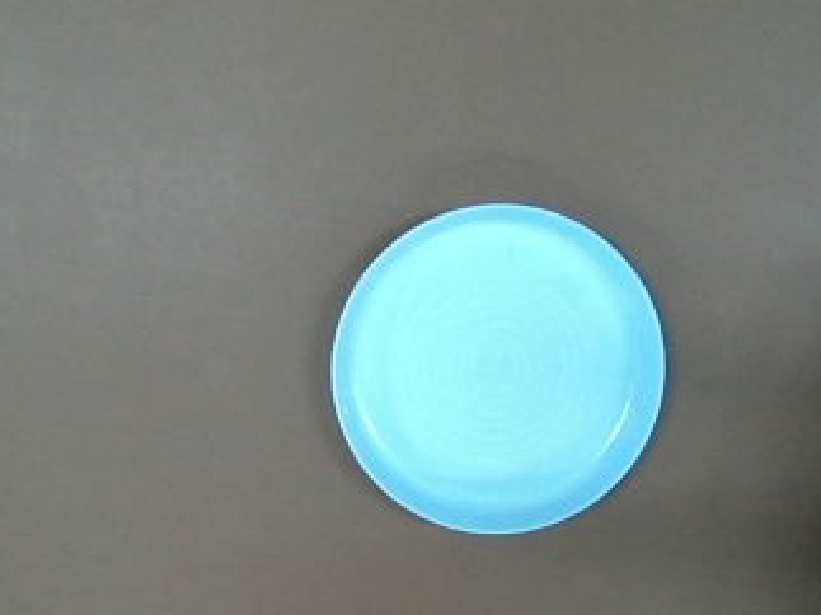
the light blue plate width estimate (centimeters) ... 18.7
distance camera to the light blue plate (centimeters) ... 56.3
